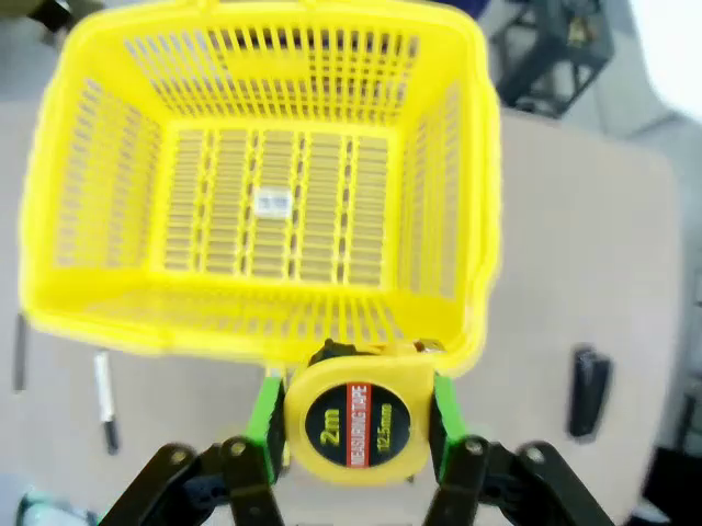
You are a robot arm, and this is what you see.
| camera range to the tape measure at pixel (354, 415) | 12.4 centimeters. |
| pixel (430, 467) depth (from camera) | 44.2 centimeters. |
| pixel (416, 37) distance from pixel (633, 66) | 184.9 centimeters. |
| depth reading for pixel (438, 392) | 12.4 centimeters. |
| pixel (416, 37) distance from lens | 28.1 centimeters. |
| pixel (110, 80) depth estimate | 29.7 centimeters. |
